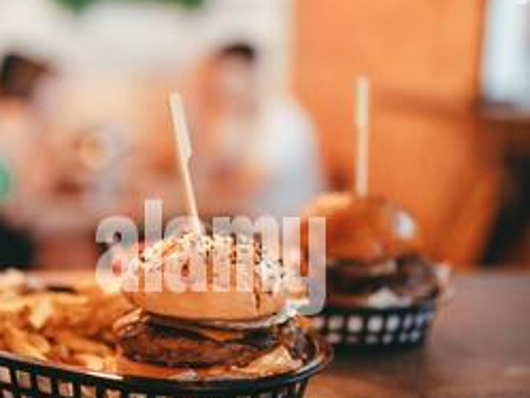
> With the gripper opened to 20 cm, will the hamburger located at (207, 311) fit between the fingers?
Yep.
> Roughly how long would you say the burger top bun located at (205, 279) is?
Approx. 9.5 cm.
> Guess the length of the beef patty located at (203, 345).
Approx. 11.5 cm.
